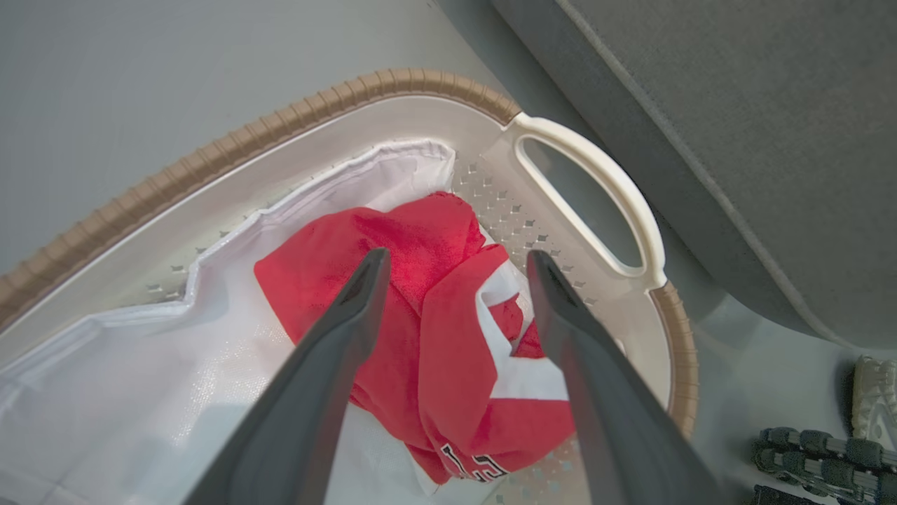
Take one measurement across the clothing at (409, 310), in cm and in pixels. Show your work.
Actual size ~ 15.6 cm
Opposite edges: (336, 213), (527, 465)
Apparent size = sqrt((527 - 336)**2 + (465 - 213)**2) = 316 px
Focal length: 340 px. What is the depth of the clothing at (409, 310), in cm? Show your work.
Depth = focal length * actual size / apparent size = 340 * 15.6 / 316 = 16.8 cm
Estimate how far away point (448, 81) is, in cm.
18.5
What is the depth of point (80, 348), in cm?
15.0
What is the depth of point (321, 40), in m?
0.345
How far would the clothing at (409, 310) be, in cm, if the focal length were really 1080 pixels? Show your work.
Depth = focal length * actual size / apparent size = 1080 * 15.6 / 316 = 53.3 cm
